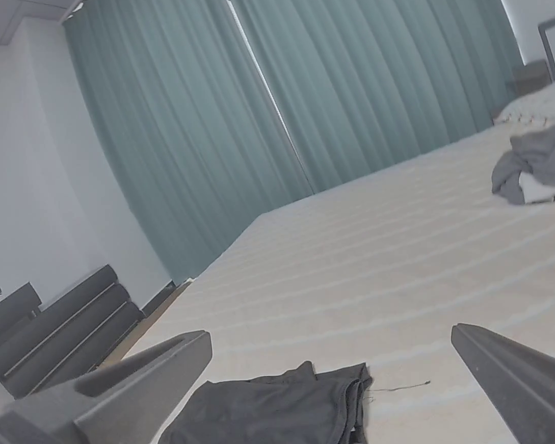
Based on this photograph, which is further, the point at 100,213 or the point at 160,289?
the point at 160,289

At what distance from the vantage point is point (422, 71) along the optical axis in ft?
4.316

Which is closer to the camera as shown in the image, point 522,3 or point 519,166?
point 519,166

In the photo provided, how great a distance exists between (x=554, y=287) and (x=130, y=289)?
254.5cm

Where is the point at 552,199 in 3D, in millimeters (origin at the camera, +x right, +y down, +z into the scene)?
(568, -36, 369)

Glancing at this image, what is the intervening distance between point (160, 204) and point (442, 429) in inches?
93.94

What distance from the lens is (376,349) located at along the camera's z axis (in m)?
0.357

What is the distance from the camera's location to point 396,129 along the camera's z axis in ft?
4.935

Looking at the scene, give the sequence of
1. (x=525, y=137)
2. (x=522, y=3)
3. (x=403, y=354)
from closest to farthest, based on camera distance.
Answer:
(x=403, y=354)
(x=525, y=137)
(x=522, y=3)

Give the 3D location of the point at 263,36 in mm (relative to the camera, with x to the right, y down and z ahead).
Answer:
(-132, -1200, 1501)

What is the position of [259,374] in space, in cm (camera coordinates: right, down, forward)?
(-3.8, 26.2, 43.0)

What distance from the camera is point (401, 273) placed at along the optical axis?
1.598 feet

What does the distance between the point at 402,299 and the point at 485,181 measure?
505 mm

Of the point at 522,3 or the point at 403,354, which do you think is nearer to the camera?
the point at 403,354

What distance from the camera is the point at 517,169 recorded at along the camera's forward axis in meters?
0.465

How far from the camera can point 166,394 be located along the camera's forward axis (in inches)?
2.78

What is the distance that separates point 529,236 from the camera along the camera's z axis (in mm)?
352

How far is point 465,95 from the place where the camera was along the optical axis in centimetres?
129.3

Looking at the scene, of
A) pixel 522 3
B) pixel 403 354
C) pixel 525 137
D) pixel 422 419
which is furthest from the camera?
pixel 522 3

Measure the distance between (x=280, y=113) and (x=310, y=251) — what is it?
46.57 inches

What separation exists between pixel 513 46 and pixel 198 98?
2227 millimetres

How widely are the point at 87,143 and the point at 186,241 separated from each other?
4.101 feet

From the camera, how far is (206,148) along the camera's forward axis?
6.309 feet
